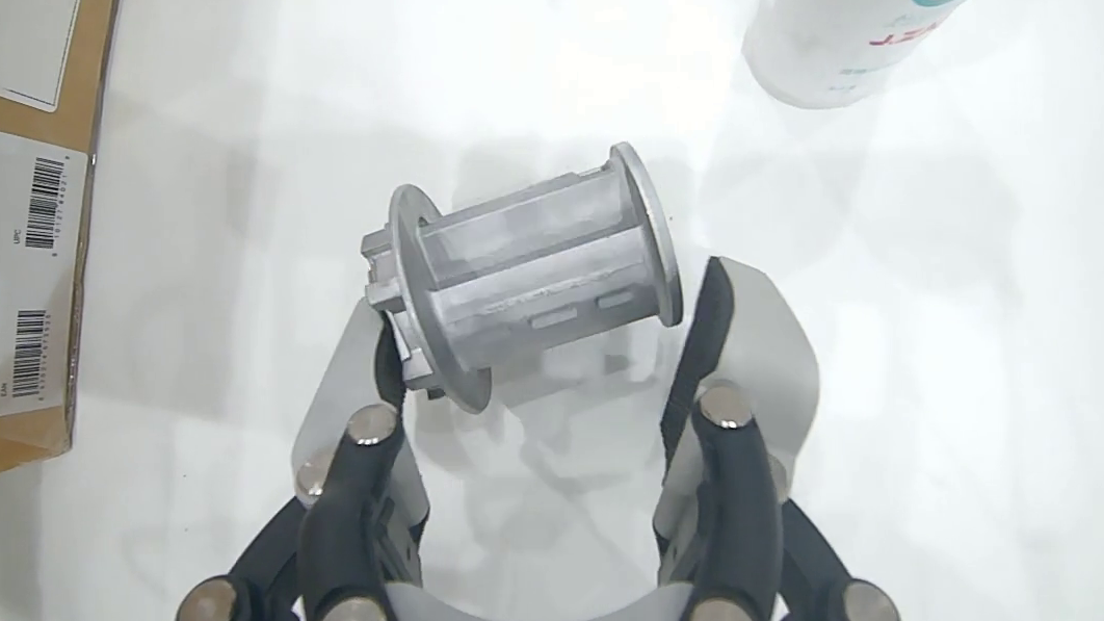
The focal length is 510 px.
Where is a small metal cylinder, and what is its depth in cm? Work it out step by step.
Position in the image: (570, 258)
Edges: (392, 320), (657, 202)
Size in pixels = √((657 − 392)² + (320 − 202)²) = 290 px
Actual size ≈ 6.2 cm
Depth = focal length × actual size / size in pixels = 510 × 6.2 / 290 = 10.9 cm
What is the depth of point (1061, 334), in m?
0.13
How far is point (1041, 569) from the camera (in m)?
0.13
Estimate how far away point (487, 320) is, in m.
0.11
